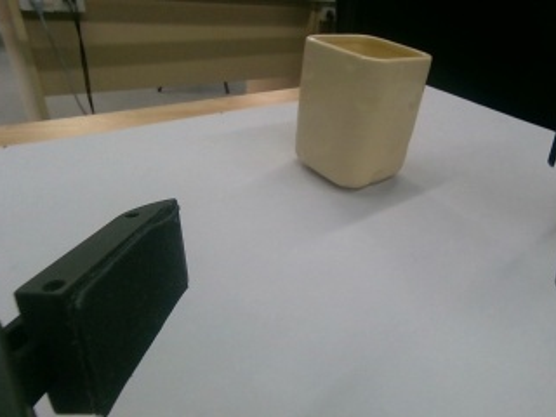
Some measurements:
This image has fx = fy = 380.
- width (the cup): 3.9 in
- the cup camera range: 11.0 in
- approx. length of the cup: 5.6 in
